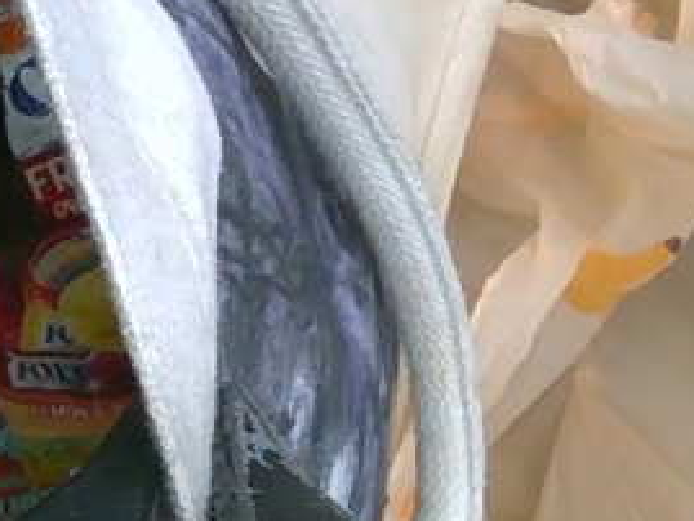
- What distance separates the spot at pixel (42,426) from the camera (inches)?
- About 14.3 in
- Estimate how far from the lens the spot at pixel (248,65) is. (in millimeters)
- About 138 mm
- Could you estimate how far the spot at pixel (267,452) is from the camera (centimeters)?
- About 11.2 cm
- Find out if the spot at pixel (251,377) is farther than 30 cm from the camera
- No
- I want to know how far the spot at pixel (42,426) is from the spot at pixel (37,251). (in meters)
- About 0.062 m
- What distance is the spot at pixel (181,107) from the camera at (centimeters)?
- About 11.5 cm
